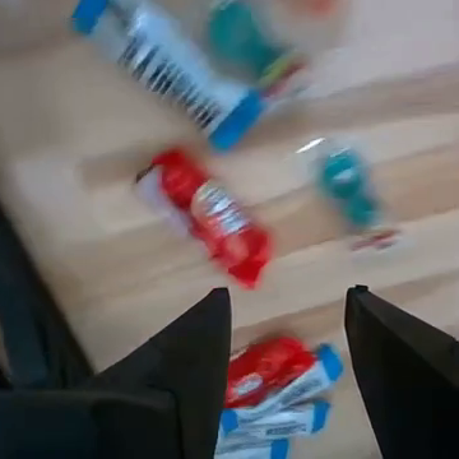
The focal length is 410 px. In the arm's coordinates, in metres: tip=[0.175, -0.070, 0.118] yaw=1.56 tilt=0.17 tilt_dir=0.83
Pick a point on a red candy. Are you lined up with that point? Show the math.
Red candy: at (204, 217)
Going straight down, the gripper lands at: (240, 162)
Offset right in the picture ≈ -0.021 m
Offset up in the picture ≈ -0.024 m
Picture right, in the arm's axes = (cos(yaw), sin(yaw)) = (cos(1.56), sin(1.56)) = (0.011, 1.000)
Picture up, in the arm's axes = (-sin(yaw), cos(yaw)) = (-1.000, 0.011)
Move = offset right · picture right + offset up · picture up = -0.021 · (0.011, 1.000) + (-0.024) · (-1.000, 0.011) = (0.024, -0.021) m
Target = tip + move = (0.175, -0.070) + (0.024, -0.021) = (0.199, -0.091) m
Length of the move = √(0.024² + (-0.021)²) = 0.032 m
Lined up (within 0.02 m)? 0.032 ≥ 0.02, so no
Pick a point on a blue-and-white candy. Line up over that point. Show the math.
Blue-and-white candy: at (166, 64)
Going straight down, the gripper lands at: (240, 162)
Offset right in the picture ≈ -0.034 m
Offset up in the picture ≈ 0.053 m
Picture right, in the arm's axes = (cos(yaw), sin(yaw)) = (cos(1.56), sin(1.56)) = (0.011, 1.000)
Picture up, in the arm's axes = (-sin(yaw), cos(yaw)) = (-1.000, 0.011)
Move = offset right · picture right + offset up · picture up = -0.034 · (0.011, 1.000) + 0.053 · (-1.000, 0.011) = (-0.053, -0.033) m
Target = tip + move = (0.175, -0.070) + (-0.053, -0.033) = (0.122, -0.103) m
Length of the move = √((-0.053)² + (-0.033)²) = 0.062 m
Lined up before moving (within 0.02 m)? 0.062 ≥ 0.02, so no
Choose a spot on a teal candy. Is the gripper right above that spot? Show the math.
Teal candy: at (344, 185)
Going straight down, the gripper lands at: (240, 162)
Offset right in the picture ≈ 0.059 m
Offset up in the picture ≈ -0.015 m
Picture right, in the arm's axes = (cos(yaw), sin(yaw)) = (cos(1.56), sin(1.56)) = (0.011, 1.000)
Picture up, in the arm's axes = (-sin(yaw), cos(yaw)) = (-1.000, 0.011)
Move = offset right · picture right + offset up · picture up = 0.059 · (0.011, 1.000) + (-0.015) · (-1.000, 0.011) = (0.016, 0.059) m
Target = tip + move = (0.175, -0.070) + (0.016, 0.059) = (0.191, -0.011) m
Length of the move = √(0.016² + 0.059²) = 0.061 m
Lined up (within 0.02 m)? 0.061 ≥ 0.02, so no
